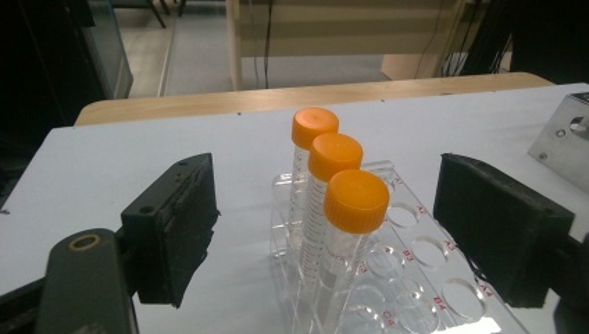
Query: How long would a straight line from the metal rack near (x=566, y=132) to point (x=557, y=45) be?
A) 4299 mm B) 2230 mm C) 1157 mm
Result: C
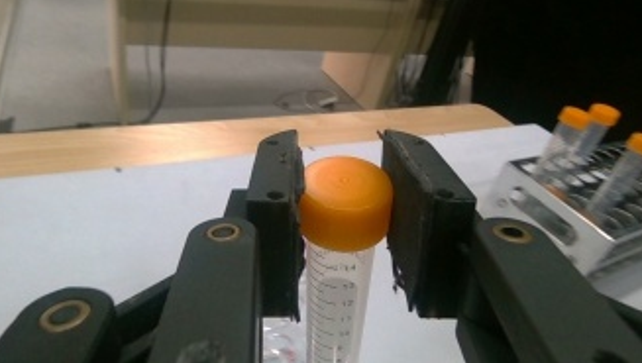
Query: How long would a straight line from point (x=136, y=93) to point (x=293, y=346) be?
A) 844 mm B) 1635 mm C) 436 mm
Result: B
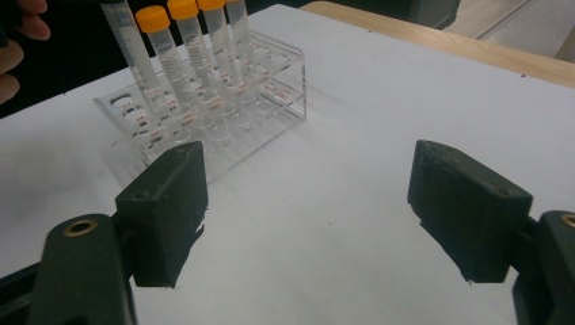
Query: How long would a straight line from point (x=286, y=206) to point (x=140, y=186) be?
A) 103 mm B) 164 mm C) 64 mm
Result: B
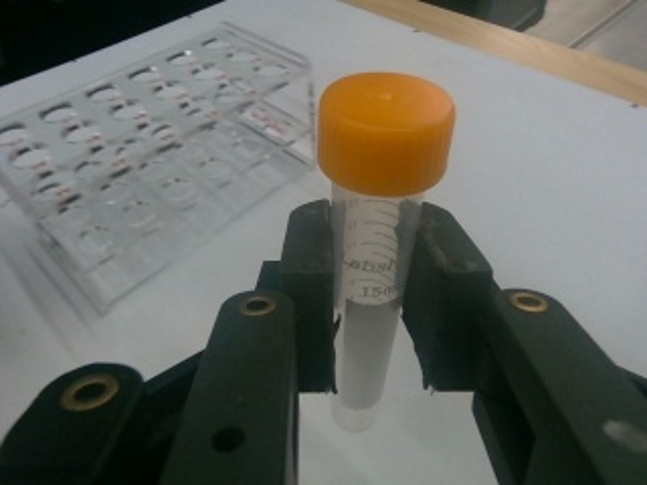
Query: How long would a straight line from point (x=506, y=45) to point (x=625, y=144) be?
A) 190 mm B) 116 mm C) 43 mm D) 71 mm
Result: A
